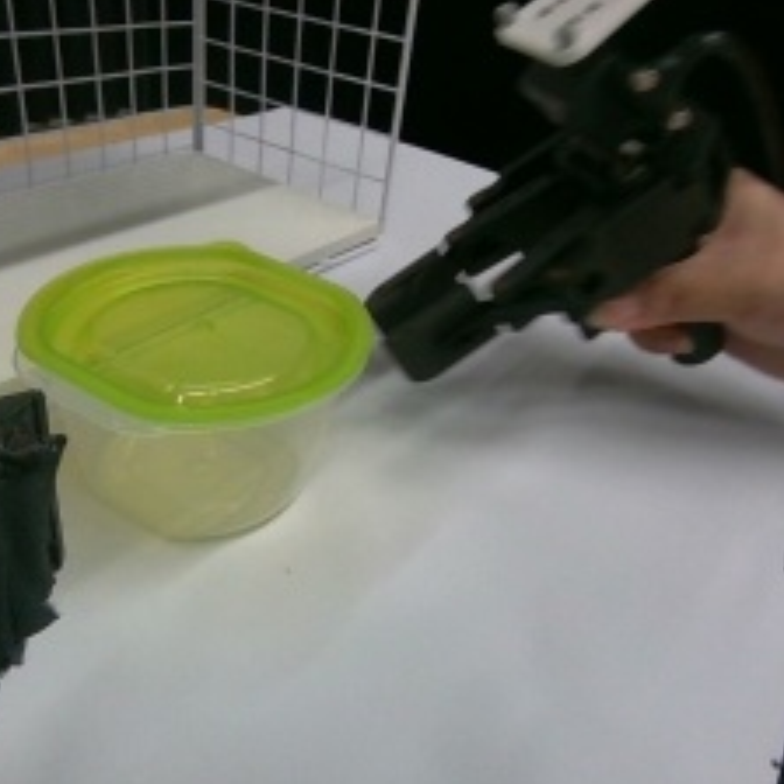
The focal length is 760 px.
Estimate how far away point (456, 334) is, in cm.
28.3
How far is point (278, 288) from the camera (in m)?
0.271
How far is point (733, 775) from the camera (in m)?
0.199
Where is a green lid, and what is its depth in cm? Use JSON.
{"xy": [201, 337], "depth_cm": 24.1}
